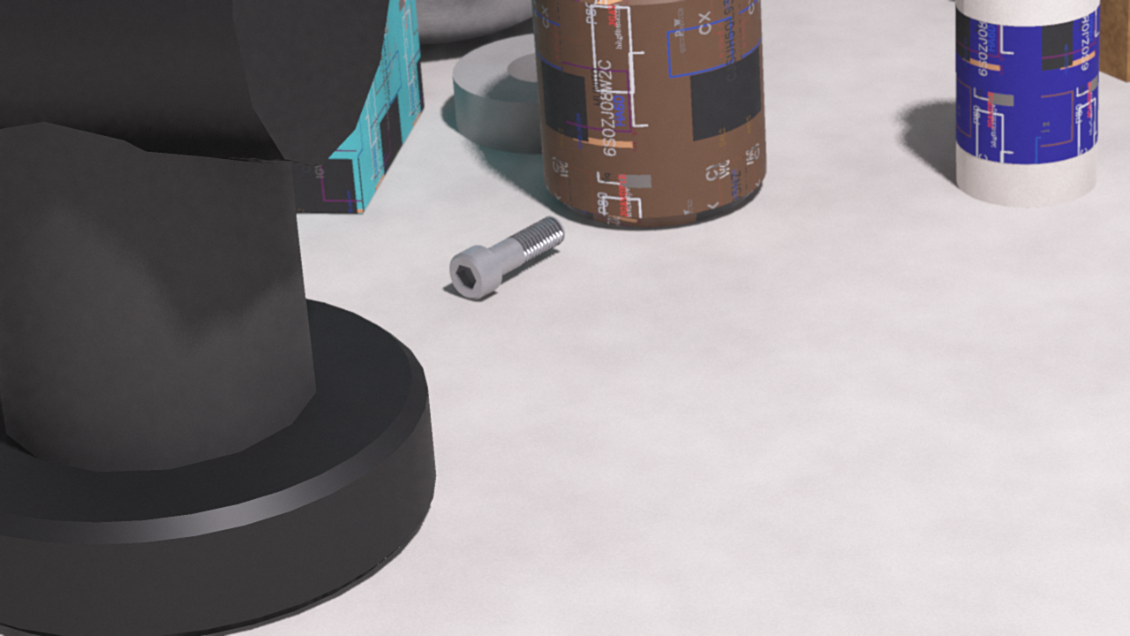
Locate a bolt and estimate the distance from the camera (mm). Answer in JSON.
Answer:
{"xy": [502, 257], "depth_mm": 916}

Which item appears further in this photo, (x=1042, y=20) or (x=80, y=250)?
(x=1042, y=20)

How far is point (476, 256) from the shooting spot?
0.91m

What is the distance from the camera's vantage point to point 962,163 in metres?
0.96

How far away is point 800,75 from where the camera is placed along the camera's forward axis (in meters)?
1.07

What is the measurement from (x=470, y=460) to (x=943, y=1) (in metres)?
0.39

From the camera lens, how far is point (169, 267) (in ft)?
2.39

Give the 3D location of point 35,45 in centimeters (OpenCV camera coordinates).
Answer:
(-12.4, -6.4, 68.9)

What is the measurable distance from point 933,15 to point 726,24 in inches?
8.32

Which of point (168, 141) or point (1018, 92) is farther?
point (1018, 92)

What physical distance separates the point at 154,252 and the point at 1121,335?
0.984 feet

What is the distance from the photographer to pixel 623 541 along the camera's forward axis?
77.3cm

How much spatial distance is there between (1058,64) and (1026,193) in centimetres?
4.4

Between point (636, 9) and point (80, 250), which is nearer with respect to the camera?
point (80, 250)

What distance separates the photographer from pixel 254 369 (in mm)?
753

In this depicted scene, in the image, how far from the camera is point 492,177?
100.3 cm

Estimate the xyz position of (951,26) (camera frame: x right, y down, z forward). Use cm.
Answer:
(14.6, -11.0, 110.7)

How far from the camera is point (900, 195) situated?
3.170 ft
